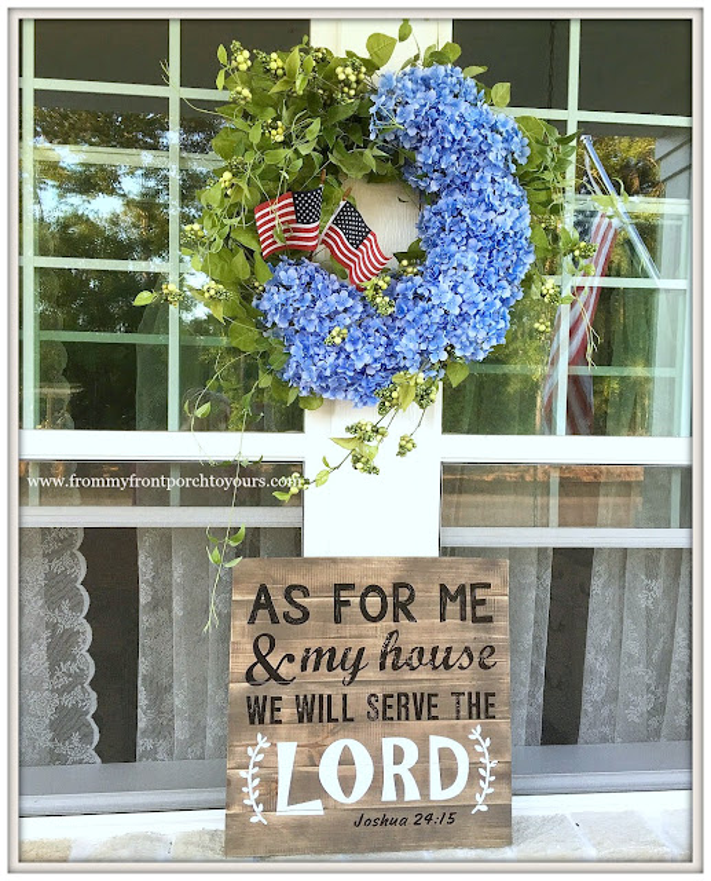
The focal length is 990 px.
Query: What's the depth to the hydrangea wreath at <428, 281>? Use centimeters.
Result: 154.5
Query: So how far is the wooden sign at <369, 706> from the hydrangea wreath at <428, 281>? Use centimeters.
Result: 70.9
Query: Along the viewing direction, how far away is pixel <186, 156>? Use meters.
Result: 1.745
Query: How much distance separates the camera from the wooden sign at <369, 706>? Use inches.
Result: 65.5
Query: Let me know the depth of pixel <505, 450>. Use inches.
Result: 71.0
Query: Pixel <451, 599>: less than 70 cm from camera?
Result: no
